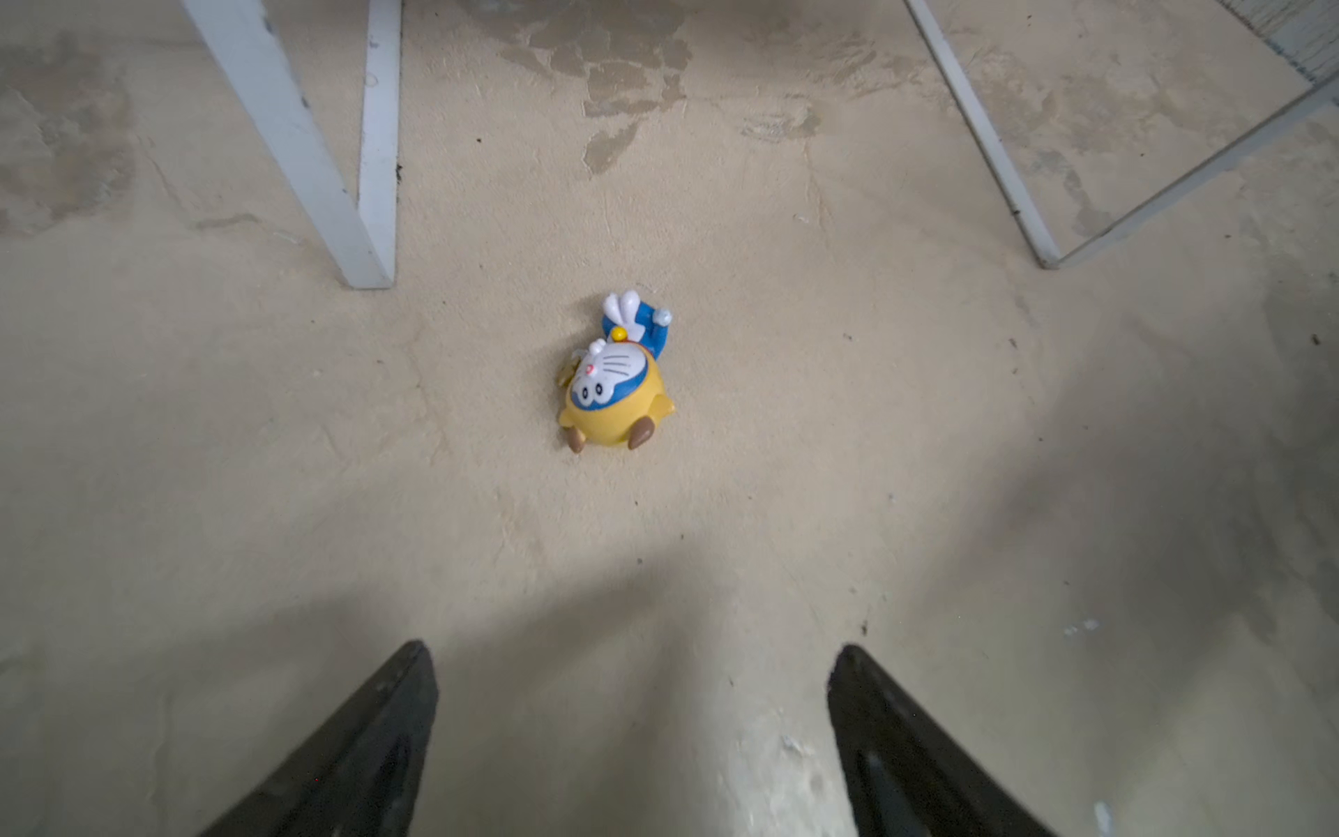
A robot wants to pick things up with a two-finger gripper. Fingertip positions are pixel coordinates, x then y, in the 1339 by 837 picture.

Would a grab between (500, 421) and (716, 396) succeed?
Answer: Yes

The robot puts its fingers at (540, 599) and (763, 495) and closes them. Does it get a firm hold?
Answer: No

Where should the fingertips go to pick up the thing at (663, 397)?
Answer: [[533, 390], [696, 446]]

